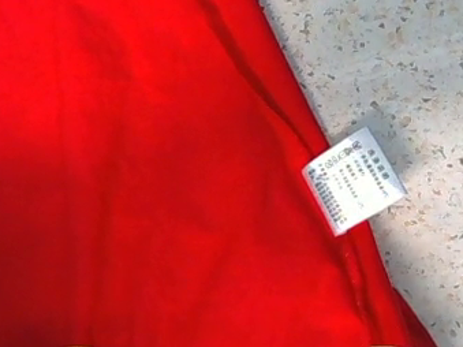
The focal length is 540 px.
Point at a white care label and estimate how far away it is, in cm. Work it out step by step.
Pixel: (355, 179)
Edges: (318, 202), (386, 160)
Size in pixels = sqrt((386 - 318)**2 + (202 - 160)**2) = 80 px
Real size ~ 3.1 cm
Distance = focal length * real size / size in pixels = 540 * 3.1 / 80 = 20.9 cm
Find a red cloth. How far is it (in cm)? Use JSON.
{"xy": [30, 88], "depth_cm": 26.7}
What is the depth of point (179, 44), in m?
0.24
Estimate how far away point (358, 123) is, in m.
0.22
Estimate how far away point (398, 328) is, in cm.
20.1
